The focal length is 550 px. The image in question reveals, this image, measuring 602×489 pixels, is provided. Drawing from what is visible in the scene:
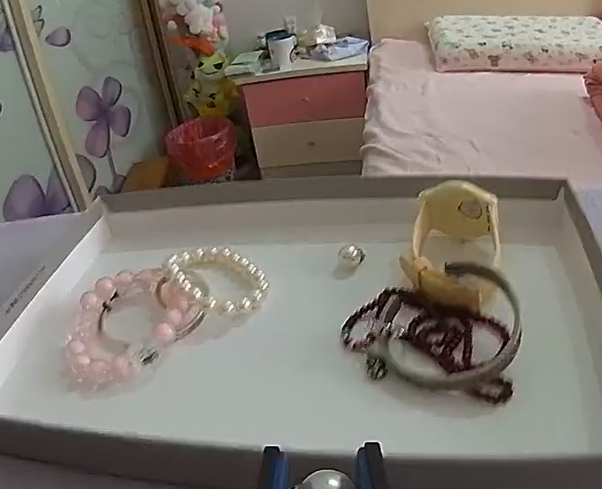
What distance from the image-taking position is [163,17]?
6.459 ft

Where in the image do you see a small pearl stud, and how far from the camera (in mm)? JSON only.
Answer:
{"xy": [348, 257], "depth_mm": 312}

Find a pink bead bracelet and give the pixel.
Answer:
(110, 325)

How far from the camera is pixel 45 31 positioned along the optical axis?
1.45 metres

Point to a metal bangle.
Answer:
(435, 334)

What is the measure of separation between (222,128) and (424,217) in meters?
1.80

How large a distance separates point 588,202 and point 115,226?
0.34m

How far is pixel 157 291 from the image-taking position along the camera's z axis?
30.5cm

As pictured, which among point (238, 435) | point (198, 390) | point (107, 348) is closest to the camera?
point (238, 435)

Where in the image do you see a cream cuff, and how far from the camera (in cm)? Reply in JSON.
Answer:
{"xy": [460, 228], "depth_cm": 31.1}

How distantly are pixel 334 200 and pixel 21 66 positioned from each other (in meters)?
1.40

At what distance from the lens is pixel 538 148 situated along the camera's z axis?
3.639 ft

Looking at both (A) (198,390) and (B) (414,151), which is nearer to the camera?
(A) (198,390)

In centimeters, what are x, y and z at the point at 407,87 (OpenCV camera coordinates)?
(30.3, -46.3, 154.1)

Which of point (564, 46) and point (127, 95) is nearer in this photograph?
point (564, 46)

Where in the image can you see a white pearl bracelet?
[220, 280]

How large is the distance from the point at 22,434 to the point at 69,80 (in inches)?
63.91

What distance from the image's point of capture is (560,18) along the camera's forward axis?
68.68 inches

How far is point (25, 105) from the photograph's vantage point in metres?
1.41

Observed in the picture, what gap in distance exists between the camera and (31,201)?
4.713ft

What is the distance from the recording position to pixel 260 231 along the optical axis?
361 millimetres

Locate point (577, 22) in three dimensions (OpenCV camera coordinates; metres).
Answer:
(0.959, -0.823, 1.676)
